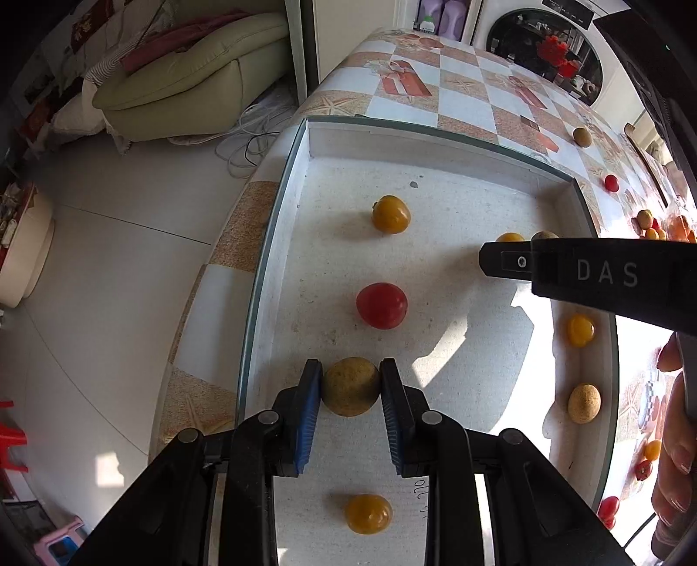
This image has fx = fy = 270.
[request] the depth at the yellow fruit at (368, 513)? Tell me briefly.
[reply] It's roughly 9.3 cm from the lens.
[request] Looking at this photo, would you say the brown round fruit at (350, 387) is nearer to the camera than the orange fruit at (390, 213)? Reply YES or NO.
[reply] YES.
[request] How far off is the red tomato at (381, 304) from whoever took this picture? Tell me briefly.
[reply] Looks like 12.1 cm.
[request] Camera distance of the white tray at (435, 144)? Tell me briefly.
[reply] Maybe 15.3 cm.
